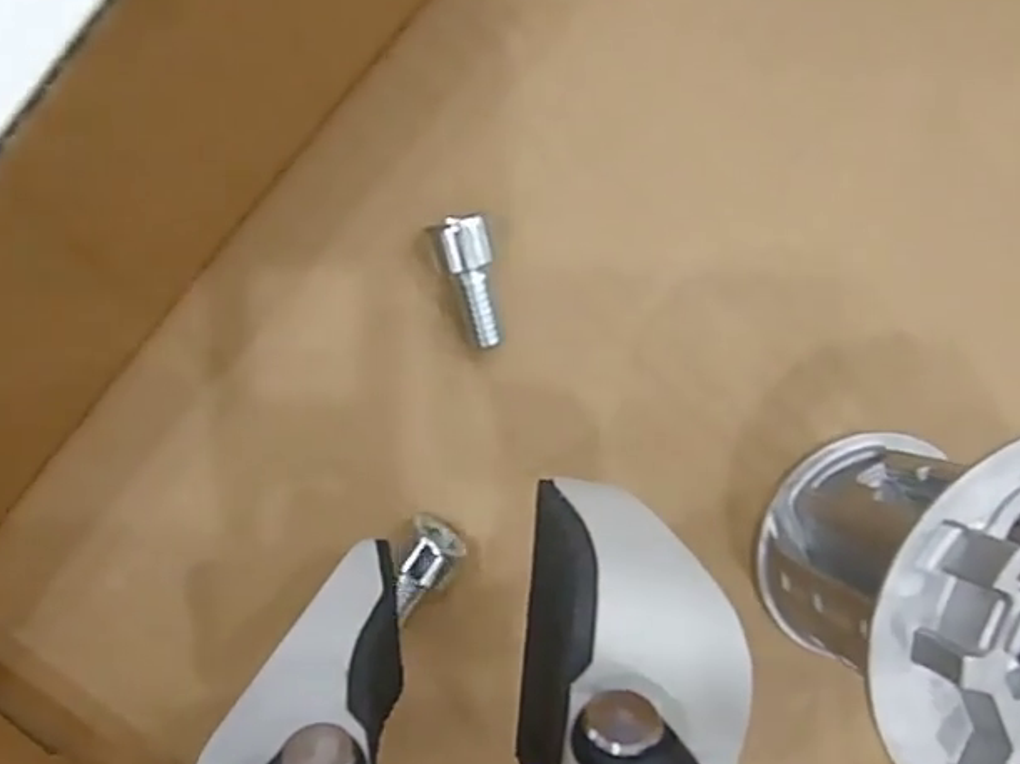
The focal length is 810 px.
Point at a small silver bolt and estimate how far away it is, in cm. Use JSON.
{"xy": [463, 236], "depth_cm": 13.1}
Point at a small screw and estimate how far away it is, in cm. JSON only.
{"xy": [426, 566], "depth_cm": 14.9}
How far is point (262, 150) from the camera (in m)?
0.119
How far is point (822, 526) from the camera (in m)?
0.139
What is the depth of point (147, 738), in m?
0.156
